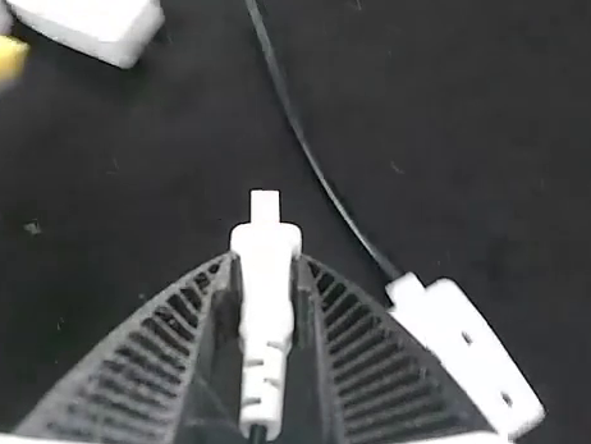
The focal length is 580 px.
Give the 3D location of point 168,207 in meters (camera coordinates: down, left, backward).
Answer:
(-0.005, 0.046, -0.211)

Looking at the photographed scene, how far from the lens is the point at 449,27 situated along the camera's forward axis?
23.2 cm

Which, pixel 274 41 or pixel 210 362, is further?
pixel 274 41

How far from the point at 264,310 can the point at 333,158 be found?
0.106 m

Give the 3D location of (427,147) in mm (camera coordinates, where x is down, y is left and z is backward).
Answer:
(-28, -51, -221)

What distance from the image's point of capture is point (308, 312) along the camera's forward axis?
0.114 metres

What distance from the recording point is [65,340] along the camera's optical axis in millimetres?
199

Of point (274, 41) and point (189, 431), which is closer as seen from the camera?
point (189, 431)

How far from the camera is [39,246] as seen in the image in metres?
0.205

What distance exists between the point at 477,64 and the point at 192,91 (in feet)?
0.373

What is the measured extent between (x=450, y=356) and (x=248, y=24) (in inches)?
5.70

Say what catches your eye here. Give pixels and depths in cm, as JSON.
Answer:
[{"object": "outlet socket", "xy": [467, 355], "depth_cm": 19.2}]

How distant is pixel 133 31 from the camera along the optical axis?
0.215 m

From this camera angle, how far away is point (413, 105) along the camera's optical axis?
224 mm

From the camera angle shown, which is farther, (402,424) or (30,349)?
(30,349)

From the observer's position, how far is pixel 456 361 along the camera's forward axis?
19.1 cm

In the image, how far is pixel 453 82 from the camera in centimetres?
22.7

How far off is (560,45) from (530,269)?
94mm
